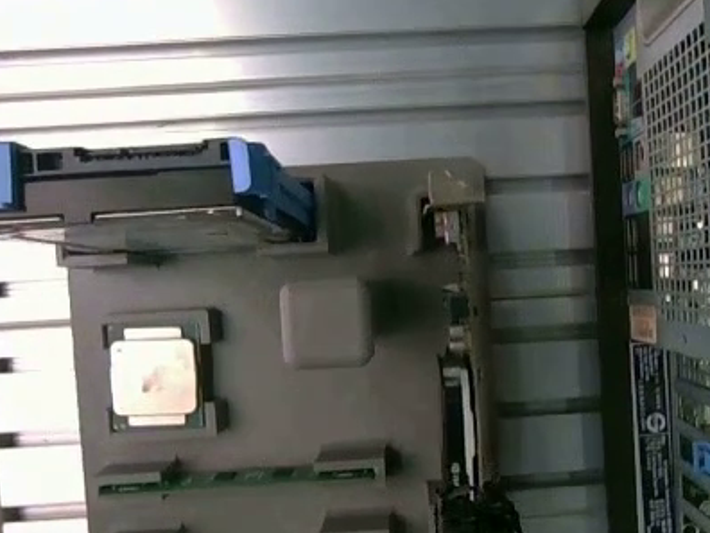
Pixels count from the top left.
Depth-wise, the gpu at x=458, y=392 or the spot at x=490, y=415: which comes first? Pretty sure it's the gpu at x=458, y=392.
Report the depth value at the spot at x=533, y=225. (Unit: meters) It's 0.368 m away.
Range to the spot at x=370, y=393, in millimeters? About 369 mm from the camera.
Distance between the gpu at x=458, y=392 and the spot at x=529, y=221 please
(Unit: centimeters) It comes to 12.0 cm.
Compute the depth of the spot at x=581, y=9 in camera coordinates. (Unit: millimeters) Approximately 362 mm.
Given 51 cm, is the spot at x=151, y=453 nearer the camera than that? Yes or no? Yes.
